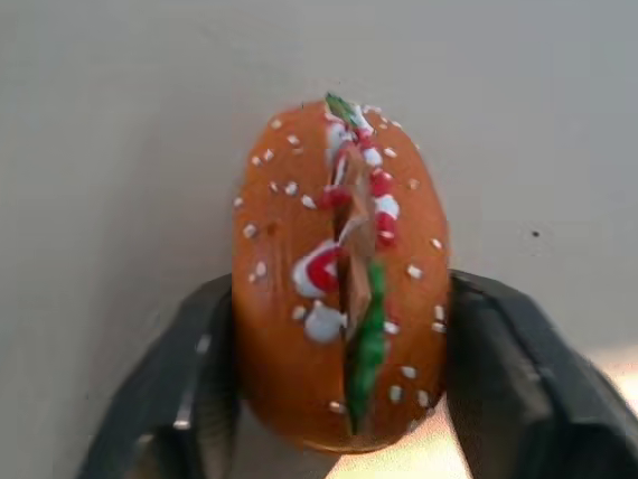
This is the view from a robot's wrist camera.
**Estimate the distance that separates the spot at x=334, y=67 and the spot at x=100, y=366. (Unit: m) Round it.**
0.12 m

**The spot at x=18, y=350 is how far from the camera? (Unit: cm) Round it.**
9 cm

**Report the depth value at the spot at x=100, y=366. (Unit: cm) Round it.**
9 cm

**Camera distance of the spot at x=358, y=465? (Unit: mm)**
87 mm

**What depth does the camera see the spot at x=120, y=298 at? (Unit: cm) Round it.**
10 cm

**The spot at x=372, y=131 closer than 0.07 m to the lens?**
no

